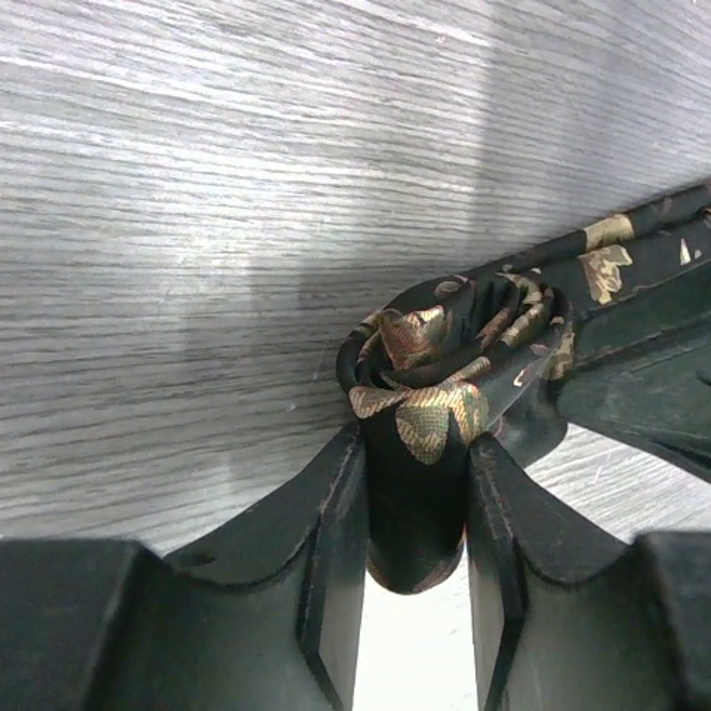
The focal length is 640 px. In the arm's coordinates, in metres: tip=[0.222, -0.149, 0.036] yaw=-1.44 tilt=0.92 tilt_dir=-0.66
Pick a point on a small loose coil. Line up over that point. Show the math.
Small loose coil: at (449, 334)
Going straight down, the gripper lands at: (348, 408)
Error right in the picture ≈ 0.003 m
Error up in the picture ≈ 0.025 m
Picture right, in the arm's axes = (cos(yaw), sin(yaw)) = (cos(-1.44), sin(-1.44)) = (0.130, -0.991)
Picture up, in the arm's axes = (-sin(yaw), cos(yaw)) = (0.991, 0.130)
Move = error right × picture right + error up × picture up = 0.003 × (0.130, -0.991) + 0.025 × (0.991, 0.130) = (0.025, 0.000) m
Target = tip + move = (0.222, -0.149) + (0.025, 0.000) = (0.247, -0.149) m
Length of the move = √(0.025² + 0.000²) = 0.025 m
Lined up to begin with (within 0.02 m)? 0.025 ≥ 0.02, so no
